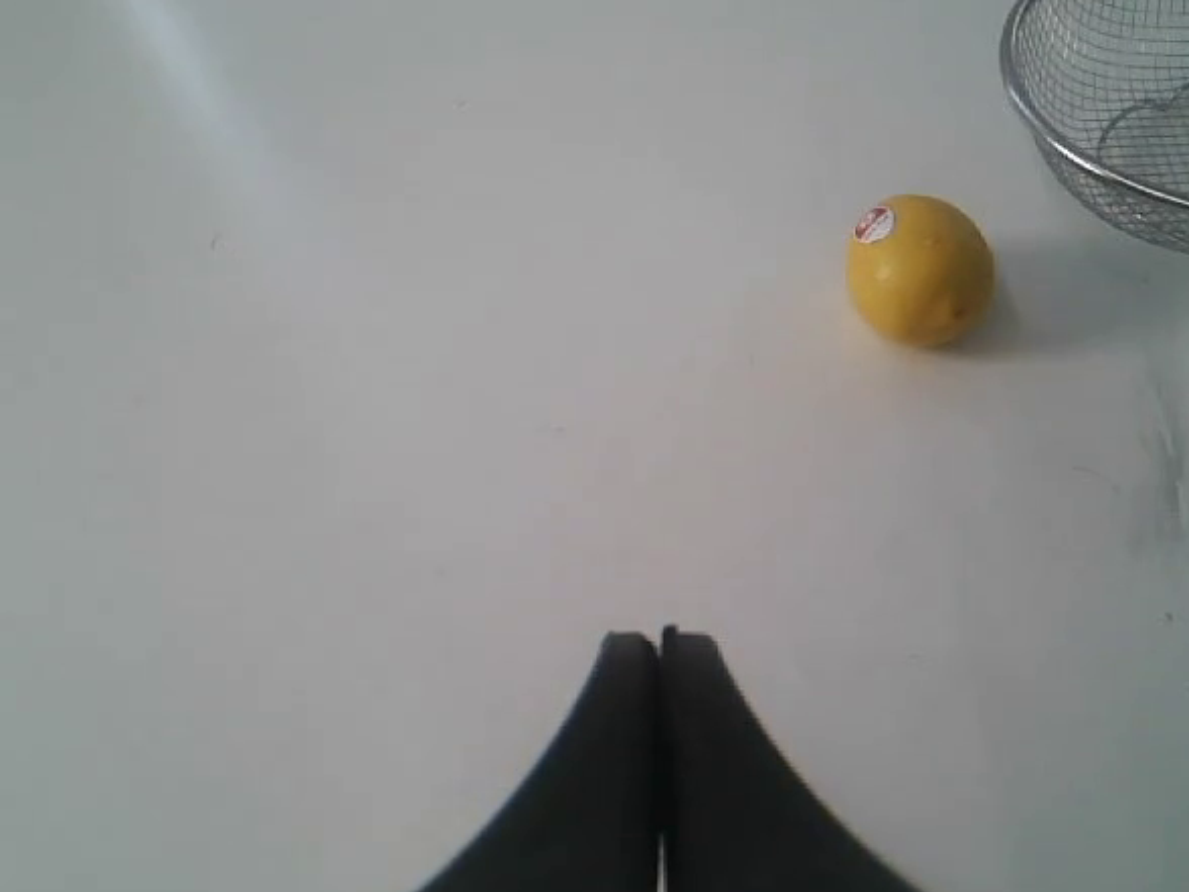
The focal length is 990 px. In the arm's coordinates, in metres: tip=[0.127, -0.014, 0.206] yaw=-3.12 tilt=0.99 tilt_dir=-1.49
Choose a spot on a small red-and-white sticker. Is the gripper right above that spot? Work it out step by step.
Small red-and-white sticker: pixel (874, 225)
Where the gripper would land: below the image
Offset right in the image: about 0.075 m
Offset up in the image: about 0.257 m
Image right, in the arm's axes = (cos(yaw), sin(yaw)) = (cos(-3.12), sin(-3.12)) = (-1.000, -0.022)
Image up, in the arm's axes = (-sin(yaw), cos(yaw)) = (0.022, -1.000)
Move = offset right * image right + offset up * image up = 0.075 * (-1.000, -0.022) + 0.257 * (0.022, -1.000) = (-0.069, -0.259) m
Target = tip + move = (0.127, -0.014) + (-0.069, -0.259) = (0.058, -0.273) m
Distance to move = sqrt((-0.069)^2 + (-0.259)^2) = 0.268 m
Lined up (within 0.02 m)? 0.268 >= 0.02, so no
